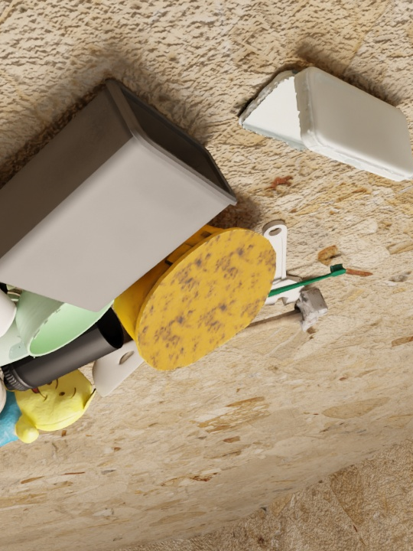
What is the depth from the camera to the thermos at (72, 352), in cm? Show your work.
Edge pixels: (6, 387), (121, 324)
Real size across the line of sight ≈ 20.2 cm
Size in pixels = √((121 − 6)² + (387 − 324)²) = 131 px
Focal length ≈ 700 px
Depth = focal length × real size / size in pixels = 700 × 20.2 / 131 = 107.9 cm
